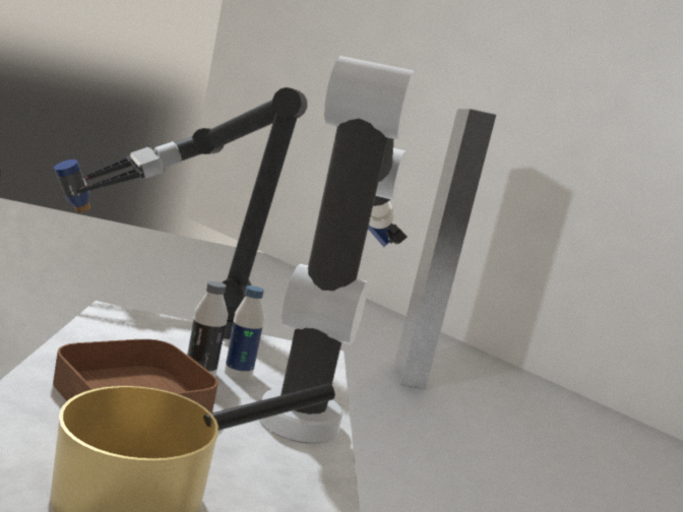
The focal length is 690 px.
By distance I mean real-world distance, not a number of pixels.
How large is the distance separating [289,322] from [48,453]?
0.354 metres

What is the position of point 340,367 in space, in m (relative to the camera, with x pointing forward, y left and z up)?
(1.330, 0.001, -0.213)

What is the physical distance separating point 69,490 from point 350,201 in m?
0.491

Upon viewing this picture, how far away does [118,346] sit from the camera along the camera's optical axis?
42.60 inches

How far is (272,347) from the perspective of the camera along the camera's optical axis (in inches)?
53.17

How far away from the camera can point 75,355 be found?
1037 mm

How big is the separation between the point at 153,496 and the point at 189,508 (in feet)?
0.186

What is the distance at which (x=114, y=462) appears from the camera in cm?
67.3

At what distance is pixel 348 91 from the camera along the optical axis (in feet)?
2.975

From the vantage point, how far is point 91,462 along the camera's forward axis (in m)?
0.676

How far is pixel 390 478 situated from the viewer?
2.448 meters

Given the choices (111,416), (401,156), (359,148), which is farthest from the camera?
(401,156)

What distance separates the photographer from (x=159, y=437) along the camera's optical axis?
84.4cm

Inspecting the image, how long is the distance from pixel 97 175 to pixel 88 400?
730 mm

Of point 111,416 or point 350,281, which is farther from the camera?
point 350,281

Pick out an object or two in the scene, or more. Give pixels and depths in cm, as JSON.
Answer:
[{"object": "bottle", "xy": [208, 328], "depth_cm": 111.0}, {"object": "pot", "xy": [147, 436], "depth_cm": 84.4}]

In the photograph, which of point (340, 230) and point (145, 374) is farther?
point (145, 374)

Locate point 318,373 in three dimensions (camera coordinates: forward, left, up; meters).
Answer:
(0.996, 0.033, -0.168)
